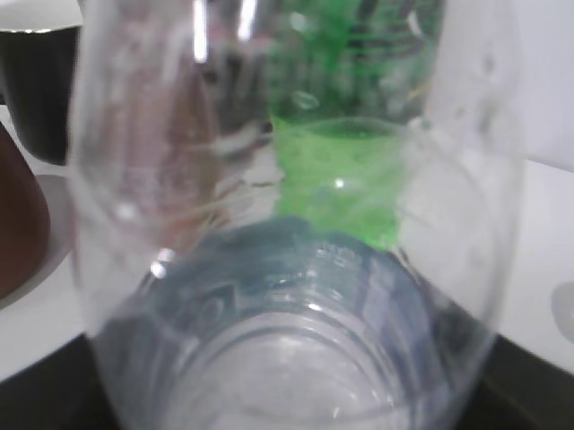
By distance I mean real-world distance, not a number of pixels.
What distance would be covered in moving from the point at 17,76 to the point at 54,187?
68mm

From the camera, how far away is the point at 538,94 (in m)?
0.28

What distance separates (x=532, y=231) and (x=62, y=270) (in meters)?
0.25

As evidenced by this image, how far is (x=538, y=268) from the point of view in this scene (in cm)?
22.1

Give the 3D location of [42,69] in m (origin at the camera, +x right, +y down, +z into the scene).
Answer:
(-0.141, -0.074, 0.254)

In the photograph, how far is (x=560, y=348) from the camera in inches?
7.29

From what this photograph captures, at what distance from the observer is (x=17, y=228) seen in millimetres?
202

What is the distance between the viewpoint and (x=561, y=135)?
284 millimetres

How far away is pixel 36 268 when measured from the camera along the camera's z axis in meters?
0.22

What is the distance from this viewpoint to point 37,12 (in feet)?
0.97

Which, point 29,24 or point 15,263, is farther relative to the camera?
point 29,24

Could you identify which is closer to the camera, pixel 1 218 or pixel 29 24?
pixel 1 218

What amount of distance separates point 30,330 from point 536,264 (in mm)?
240

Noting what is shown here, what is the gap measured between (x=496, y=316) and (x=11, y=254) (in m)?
0.22

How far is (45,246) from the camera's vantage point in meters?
0.22

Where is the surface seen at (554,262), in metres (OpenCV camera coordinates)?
(0.134, 0.032, 0.224)

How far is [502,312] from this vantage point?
0.655ft

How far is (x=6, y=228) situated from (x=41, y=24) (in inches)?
6.70

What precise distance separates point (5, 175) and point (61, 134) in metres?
0.09

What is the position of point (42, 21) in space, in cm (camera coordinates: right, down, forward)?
(-16.6, -12.0, 29.8)

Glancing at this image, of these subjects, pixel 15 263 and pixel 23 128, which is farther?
pixel 23 128
